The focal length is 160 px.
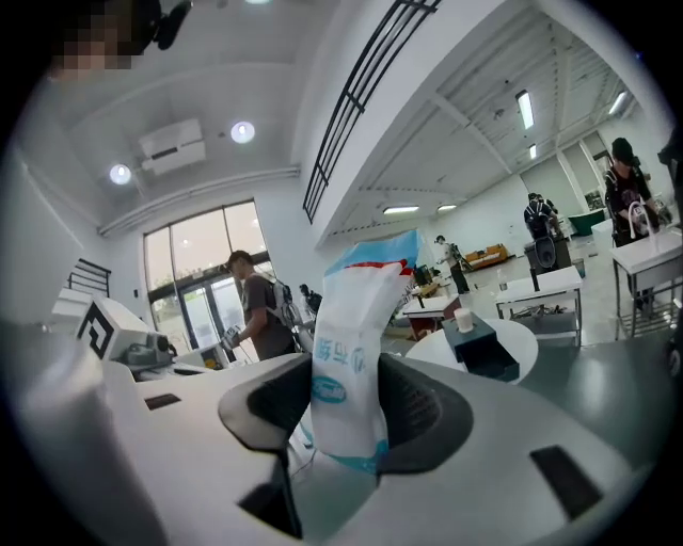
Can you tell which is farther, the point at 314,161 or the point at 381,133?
the point at 314,161

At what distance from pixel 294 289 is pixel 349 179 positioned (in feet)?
9.29

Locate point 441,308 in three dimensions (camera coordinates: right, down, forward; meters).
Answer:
(1.053, 0.359, 1.604)

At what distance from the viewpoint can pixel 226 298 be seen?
142.88 inches

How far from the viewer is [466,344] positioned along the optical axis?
442 millimetres

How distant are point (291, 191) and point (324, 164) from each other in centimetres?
191.0

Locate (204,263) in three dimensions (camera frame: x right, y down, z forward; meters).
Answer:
(-3.717, -0.318, 3.513)

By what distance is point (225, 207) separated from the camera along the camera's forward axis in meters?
3.86

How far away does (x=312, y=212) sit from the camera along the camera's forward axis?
3969 mm

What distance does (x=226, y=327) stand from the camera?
350.3 cm

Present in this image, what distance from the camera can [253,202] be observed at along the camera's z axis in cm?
415.1

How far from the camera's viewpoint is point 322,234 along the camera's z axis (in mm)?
3539

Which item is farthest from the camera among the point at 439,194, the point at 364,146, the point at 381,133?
the point at 439,194

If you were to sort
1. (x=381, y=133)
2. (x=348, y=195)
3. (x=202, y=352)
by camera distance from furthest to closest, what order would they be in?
(x=348, y=195)
(x=381, y=133)
(x=202, y=352)

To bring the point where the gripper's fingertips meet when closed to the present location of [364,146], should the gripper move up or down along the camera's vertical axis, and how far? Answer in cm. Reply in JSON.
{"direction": "up", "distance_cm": 165.6}

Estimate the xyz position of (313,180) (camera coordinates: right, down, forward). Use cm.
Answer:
(-71.6, -217.1, 335.5)

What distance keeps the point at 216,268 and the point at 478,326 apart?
499.5 centimetres

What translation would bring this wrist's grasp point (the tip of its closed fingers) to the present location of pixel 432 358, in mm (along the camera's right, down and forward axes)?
(354, 275, 448)

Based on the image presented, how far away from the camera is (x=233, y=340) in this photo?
1026 millimetres

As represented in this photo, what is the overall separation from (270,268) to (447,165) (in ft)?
16.01

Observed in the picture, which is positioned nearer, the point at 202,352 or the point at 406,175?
the point at 202,352

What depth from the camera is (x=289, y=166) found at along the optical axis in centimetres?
394.8

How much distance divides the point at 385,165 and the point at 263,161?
340.4 centimetres

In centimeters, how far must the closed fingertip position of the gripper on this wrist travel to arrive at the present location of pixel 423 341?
77.8

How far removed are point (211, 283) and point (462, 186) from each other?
7.62 m

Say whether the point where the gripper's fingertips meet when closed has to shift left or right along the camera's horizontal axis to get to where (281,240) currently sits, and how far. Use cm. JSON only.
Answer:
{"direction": "left", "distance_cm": 164.7}

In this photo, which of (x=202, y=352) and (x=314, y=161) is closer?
(x=202, y=352)
